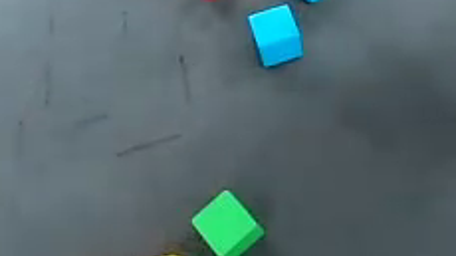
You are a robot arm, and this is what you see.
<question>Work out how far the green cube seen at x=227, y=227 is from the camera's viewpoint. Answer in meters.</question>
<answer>0.246 meters</answer>
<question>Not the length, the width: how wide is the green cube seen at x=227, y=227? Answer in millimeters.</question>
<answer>32 millimeters</answer>
